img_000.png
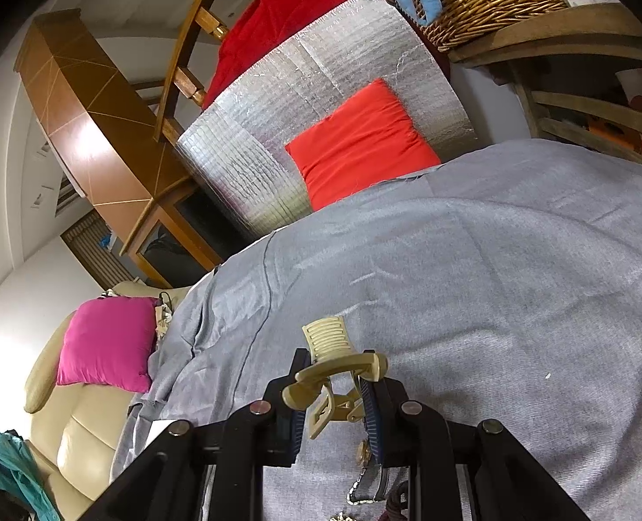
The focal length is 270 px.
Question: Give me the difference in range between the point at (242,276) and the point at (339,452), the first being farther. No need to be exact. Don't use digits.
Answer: Forty-eight centimetres.

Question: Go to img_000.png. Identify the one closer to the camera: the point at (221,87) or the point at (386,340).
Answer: The point at (386,340).

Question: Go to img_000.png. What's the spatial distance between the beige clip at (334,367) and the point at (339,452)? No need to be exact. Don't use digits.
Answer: Nineteen centimetres.

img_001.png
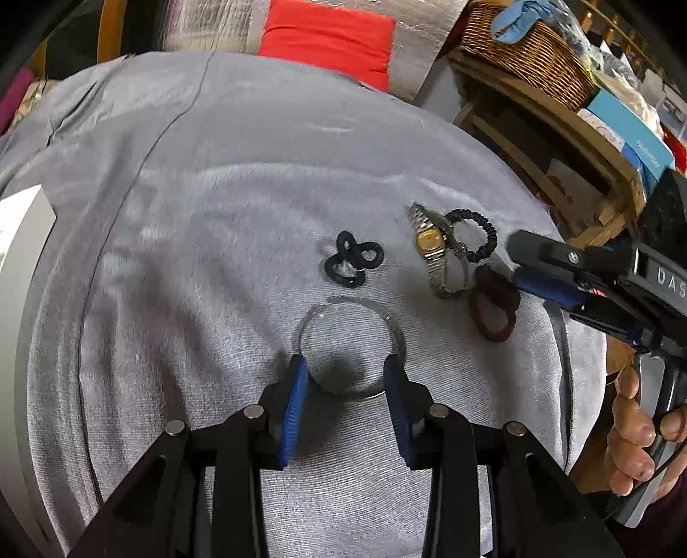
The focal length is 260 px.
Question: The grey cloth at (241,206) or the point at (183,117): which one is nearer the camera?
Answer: The grey cloth at (241,206).

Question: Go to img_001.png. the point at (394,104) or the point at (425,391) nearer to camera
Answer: The point at (425,391).

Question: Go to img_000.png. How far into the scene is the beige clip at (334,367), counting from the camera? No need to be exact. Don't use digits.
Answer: Nine centimetres.

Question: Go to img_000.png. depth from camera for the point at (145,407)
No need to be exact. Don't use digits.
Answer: Fifty-five centimetres.

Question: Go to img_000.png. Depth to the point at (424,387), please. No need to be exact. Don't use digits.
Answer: Twenty-one centimetres.

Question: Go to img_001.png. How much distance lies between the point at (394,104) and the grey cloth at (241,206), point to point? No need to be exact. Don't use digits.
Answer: Fifty-one centimetres.

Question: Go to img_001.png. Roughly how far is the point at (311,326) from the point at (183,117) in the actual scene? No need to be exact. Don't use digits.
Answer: Thirty-five centimetres.

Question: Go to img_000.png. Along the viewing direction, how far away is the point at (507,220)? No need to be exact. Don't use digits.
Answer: Twenty-nine centimetres.

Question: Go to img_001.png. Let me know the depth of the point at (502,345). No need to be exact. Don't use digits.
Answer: Eighteen centimetres.

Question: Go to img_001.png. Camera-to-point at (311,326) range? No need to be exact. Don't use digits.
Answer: Fifteen centimetres.

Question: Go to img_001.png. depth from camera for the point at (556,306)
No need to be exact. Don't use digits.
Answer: Twenty centimetres.

